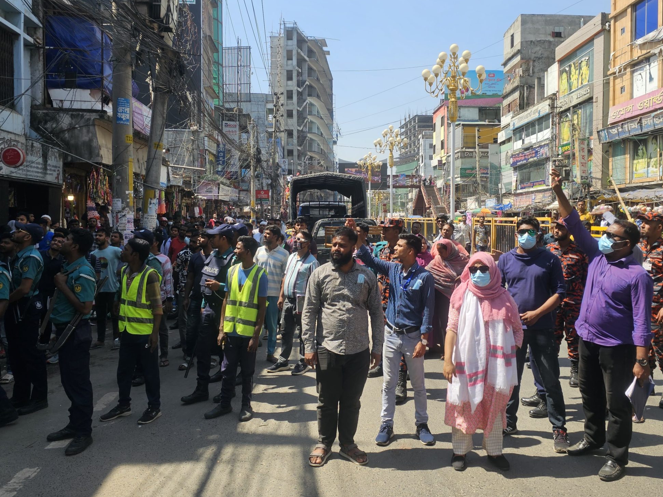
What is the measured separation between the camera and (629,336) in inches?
155

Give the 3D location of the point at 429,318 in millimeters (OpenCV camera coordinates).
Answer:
(830, 595, 4839)

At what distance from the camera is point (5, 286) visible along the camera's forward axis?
17.0 ft

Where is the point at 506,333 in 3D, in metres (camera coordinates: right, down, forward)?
(1.29, 0.63, 4.20)

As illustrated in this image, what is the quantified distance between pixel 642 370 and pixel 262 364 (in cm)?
517

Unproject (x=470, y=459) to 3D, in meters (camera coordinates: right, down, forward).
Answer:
(1.08, 1.63, 4.45)

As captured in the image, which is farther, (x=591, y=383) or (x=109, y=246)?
(x=109, y=246)

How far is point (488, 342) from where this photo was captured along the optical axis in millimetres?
4192

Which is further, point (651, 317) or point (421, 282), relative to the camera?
point (421, 282)

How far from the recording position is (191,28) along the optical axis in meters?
29.4

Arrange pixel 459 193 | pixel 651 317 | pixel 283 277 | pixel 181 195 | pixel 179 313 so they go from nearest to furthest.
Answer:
pixel 651 317 → pixel 283 277 → pixel 179 313 → pixel 181 195 → pixel 459 193

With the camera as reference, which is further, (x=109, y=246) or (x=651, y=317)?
(x=109, y=246)

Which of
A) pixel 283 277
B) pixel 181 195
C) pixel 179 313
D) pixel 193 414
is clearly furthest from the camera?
pixel 181 195

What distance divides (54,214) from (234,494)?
15064 mm

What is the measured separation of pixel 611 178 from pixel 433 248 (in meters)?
22.2

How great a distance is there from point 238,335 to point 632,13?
30.0 metres

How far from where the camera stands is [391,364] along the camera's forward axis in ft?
16.0

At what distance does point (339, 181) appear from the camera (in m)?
23.0

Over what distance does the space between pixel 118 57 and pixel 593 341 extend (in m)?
9.91

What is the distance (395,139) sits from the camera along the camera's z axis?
4150cm

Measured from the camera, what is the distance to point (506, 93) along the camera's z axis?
55512mm

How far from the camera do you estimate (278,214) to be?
49007 mm

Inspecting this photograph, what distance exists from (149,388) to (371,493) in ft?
8.38
